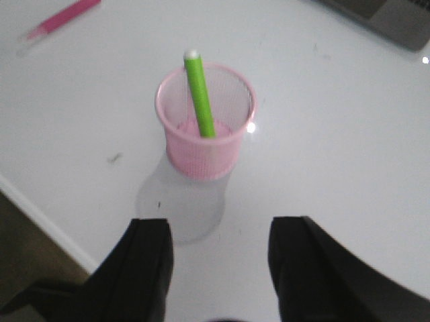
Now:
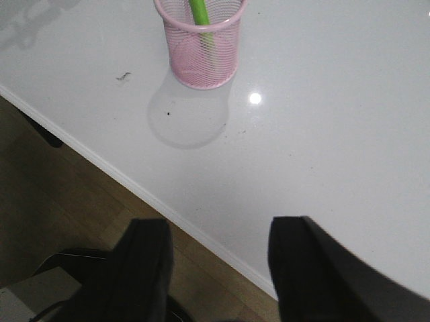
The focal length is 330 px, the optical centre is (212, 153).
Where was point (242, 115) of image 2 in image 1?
[238, 213]
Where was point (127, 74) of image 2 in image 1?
[119, 155]
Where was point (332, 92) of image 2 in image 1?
[333, 194]
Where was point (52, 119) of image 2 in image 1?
[32, 203]
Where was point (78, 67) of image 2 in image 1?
[67, 142]
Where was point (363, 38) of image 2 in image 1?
[368, 135]
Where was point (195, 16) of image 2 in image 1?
[197, 113]
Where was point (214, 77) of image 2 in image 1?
[212, 171]
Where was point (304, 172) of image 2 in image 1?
hidden
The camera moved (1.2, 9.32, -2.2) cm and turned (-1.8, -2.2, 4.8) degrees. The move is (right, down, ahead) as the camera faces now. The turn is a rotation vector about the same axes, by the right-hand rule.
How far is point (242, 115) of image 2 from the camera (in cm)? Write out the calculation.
Same point in image 1: (238, 213)
Lens distortion: small
With the camera's turn undone = (238, 213) rotated by (1.8, 2.2, -4.8) degrees = (255, 200)
Parallax in y = 200 - 115 = 85 px
Pixels from centre = 200 - 153 = 47 px
Depth = (focal length · move down - pixels from centre · move ahead) / parallax = (330 · 9.32 - 47 · (-2.2)) / 85 = (3075.6 - (-103.4)) / 85 = 3179 / 85 = 37.4 cm
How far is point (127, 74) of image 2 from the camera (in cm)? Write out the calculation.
Same point in image 1: (119, 155)
Lens distortion: small
With the camera's turn undone = (119, 155) rotated by (1.8, 2.2, -4.8) degrees = (133, 152)
Parallax in y = 152 - 74 = 78 px
Pixels from centre = 152 - 153 = -1 px
Depth = (focal length · move down - pixels from centre · move ahead) / parallax = (330 · 9.32 - (-1) · (-2.2)) / 78 = (3075.6 - 2.2) / 78 = 3073.4 / 78 = 39.4 cm
